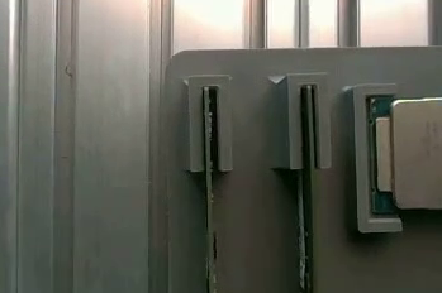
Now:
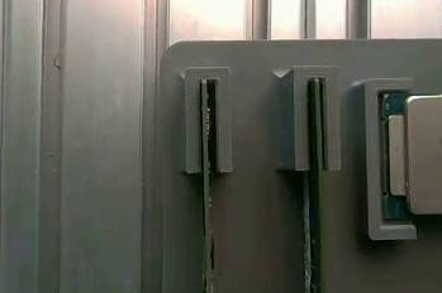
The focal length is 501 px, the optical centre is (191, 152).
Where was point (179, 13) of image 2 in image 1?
[182, 23]
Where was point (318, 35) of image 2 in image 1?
[311, 43]
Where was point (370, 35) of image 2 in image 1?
[359, 43]
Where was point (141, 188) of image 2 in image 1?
[148, 186]
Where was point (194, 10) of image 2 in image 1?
[196, 21]
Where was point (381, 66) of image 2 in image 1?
[370, 72]
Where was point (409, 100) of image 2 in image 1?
[395, 103]
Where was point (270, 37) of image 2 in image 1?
[266, 45]
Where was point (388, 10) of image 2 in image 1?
[376, 20]
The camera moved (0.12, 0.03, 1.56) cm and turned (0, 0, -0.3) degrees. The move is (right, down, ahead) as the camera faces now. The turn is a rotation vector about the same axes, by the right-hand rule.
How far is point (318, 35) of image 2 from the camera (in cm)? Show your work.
Match in image 1: (311, 43)
Lens distortion: small
Corrected for the turn = (311, 43) rotated by (0, 0, 0.3) degrees = (312, 44)
Shift in y = 44 - 35 = 9 px, too small to triangulate
Depth: about 19.7 cm
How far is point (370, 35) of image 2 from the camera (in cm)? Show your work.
Match in image 1: (359, 43)
Lens distortion: small
Corrected for the turn = (359, 43) rotated by (0, 0, 0.3) degrees = (360, 44)
Shift in x = 360 - 370 = -10 px
Pixels from centre = 360 - 191 = 169 px
Depth = (focal length * move right - pixels from centre * move ahead) / shift = (501 * 0.12 - 169 * 1.56) / (-10) = (60.12 - 263.64) / (-10) = -203.52 / (-10) = 20.4 cm
